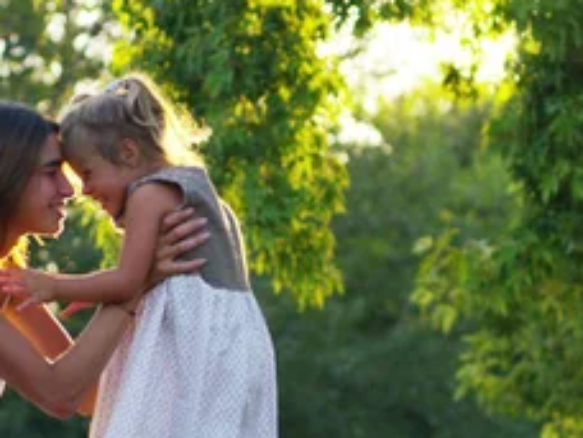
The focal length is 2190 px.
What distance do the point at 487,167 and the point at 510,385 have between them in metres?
23.9

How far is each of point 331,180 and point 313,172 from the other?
21 cm

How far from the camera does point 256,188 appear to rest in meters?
14.7

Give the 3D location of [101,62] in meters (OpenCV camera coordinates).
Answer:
(-2.85, -2.33, 32.83)

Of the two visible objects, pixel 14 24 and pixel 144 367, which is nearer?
pixel 144 367

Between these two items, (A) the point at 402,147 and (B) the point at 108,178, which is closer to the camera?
(B) the point at 108,178

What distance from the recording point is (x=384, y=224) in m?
38.4

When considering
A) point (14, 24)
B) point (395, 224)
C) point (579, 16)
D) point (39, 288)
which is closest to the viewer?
point (39, 288)

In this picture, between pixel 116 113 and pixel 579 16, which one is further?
pixel 579 16

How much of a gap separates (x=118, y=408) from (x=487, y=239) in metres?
9.92

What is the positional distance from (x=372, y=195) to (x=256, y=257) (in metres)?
23.5

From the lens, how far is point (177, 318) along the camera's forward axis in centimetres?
699

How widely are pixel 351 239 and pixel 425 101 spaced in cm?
490

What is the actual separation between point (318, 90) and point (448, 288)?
6.82 feet

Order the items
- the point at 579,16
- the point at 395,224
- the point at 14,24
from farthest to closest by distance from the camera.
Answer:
the point at 395,224 → the point at 14,24 → the point at 579,16

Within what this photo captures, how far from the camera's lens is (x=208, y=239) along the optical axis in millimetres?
7198

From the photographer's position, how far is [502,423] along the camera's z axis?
37940 mm

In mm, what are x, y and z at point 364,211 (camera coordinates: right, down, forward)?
(1275, -134, 38265)

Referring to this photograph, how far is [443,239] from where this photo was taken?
55.0 feet

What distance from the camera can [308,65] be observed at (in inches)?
611

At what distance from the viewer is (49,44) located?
3294 centimetres

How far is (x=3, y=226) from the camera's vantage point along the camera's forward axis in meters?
6.61

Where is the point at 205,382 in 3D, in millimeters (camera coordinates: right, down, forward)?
(-273, 522, 6981)
